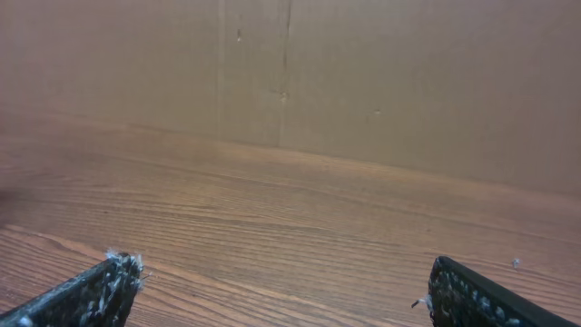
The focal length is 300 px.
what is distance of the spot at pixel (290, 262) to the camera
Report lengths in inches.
13.7 inches.

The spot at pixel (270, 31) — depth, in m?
0.567 meters.

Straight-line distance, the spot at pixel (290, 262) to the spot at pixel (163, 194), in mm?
232 millimeters.

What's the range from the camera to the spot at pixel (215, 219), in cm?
41.0 centimeters.

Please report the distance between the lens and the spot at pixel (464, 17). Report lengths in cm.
49.1 centimeters.

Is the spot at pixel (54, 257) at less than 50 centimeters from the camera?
Yes.

